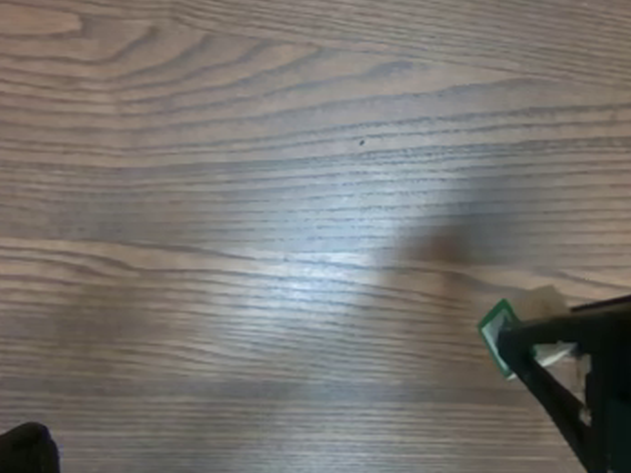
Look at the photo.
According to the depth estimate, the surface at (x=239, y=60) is 13.3 inches from the camera.
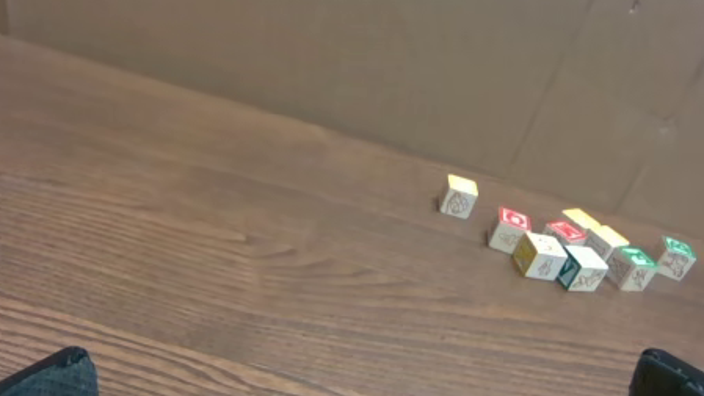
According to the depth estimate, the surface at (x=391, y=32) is 22.4 inches from the camera.
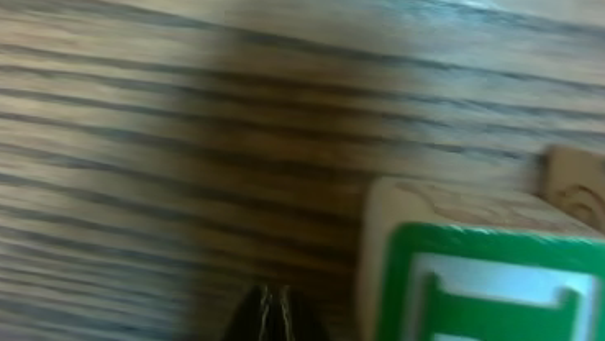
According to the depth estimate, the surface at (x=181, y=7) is 3.7 inches from the camera.
